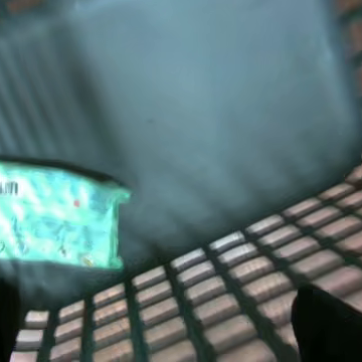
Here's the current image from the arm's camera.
To center the gripper on the flat packet at (52, 215), go left or right? left
With 7cm more along my pointing direction, would I still be short of the flat packet at (52, 215)? True or false? True
